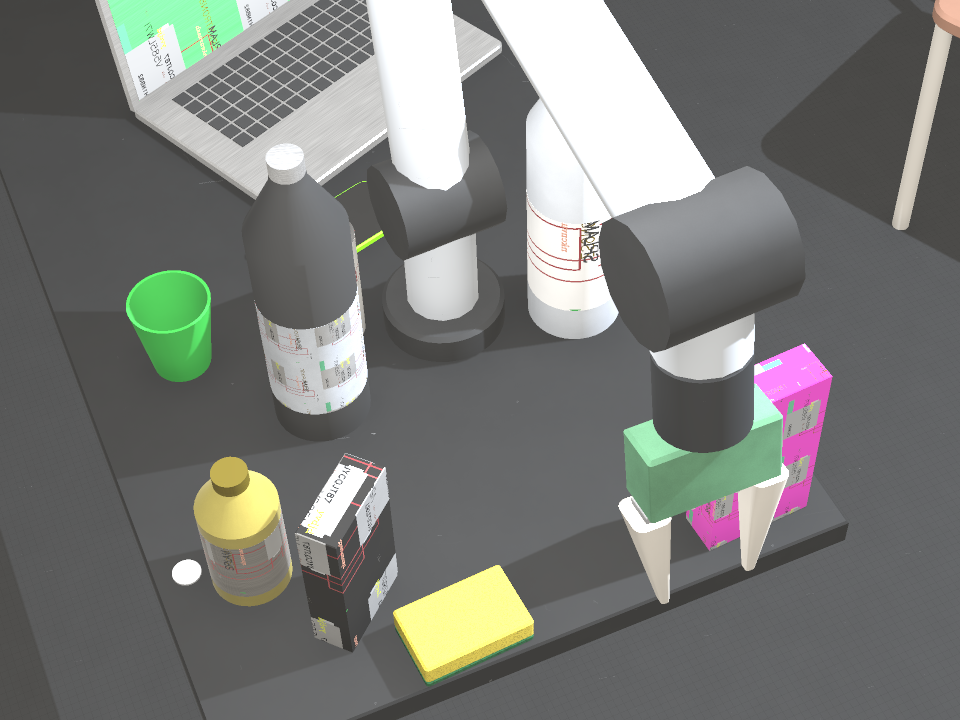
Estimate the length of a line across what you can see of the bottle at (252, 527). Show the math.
Physical span ≈ 6.8 cm
Edge pixels: (201, 541), (283, 520)
Apparent span = √((283 − 201)² + (541 − 520)²) = 85 px
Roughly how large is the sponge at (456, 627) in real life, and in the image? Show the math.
Physical span ≈ 10.1 cm
Edge pixels: (407, 650), (519, 599)
Apparent span = √((519 − 407)² + (650 − 599)²) = 123 px
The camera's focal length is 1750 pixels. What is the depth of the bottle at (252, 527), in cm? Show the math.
Distance from the camera = focal length × physical span ÷ apparent span = 1750 × 6.8 ÷ 85 = 140.0 cm
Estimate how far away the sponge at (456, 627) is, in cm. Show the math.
Distance from the camera = focal length × physical span ÷ apparent span = 1750 × 10.1 ÷ 123 = 143.7 cm
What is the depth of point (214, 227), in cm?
175.7
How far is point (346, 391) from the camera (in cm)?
154.2
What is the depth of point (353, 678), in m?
1.425
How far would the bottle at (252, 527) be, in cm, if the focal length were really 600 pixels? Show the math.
Distance from the camera = focal length × physical span ÷ apparent span = 600 × 6.8 ÷ 85 = 48.0 cm
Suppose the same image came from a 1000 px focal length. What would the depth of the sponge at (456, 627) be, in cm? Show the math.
Distance from the camera = focal length × physical span ÷ apparent span = 1000 × 10.1 ÷ 123 = 82.1 cm
